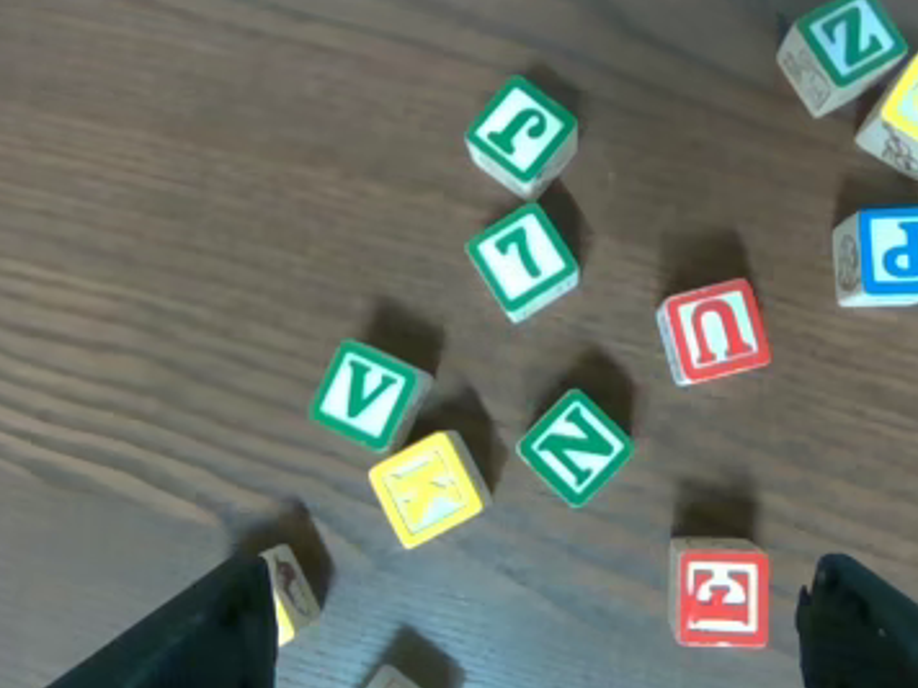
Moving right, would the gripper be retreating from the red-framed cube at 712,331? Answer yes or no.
no
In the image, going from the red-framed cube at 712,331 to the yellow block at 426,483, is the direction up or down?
down
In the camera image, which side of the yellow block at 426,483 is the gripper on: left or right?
right
